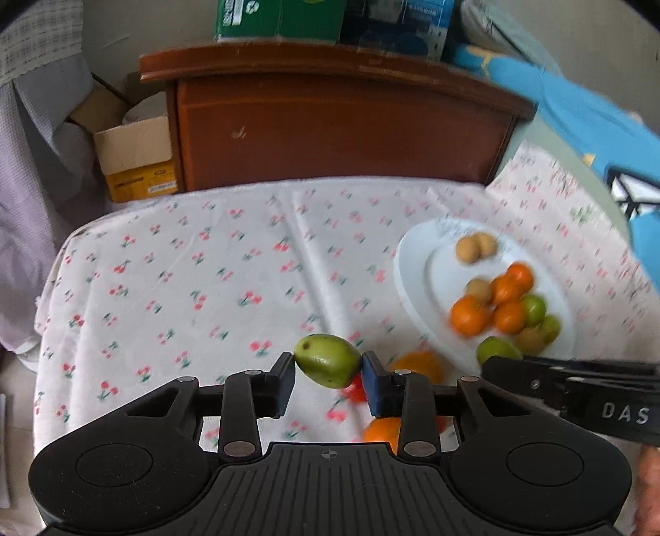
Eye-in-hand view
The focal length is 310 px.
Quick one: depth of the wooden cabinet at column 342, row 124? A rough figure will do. 0.30 metres
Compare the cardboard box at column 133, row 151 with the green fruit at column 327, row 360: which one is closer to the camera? The green fruit
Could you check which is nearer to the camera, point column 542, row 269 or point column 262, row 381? Point column 262, row 381
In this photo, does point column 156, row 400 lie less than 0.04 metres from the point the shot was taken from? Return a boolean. False
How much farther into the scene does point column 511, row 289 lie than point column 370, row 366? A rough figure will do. 0.12 metres
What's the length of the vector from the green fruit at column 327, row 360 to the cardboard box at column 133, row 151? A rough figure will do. 0.42 metres
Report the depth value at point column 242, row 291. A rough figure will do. 0.24 metres
